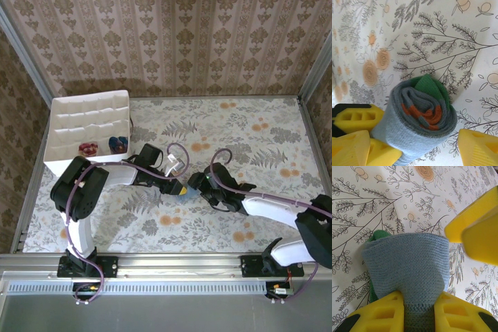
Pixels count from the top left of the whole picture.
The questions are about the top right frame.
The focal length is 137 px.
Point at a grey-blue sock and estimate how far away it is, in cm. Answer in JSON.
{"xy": [415, 118], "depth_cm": 10.6}
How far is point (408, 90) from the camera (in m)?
0.12
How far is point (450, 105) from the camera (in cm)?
13.2
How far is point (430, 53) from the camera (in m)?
0.14
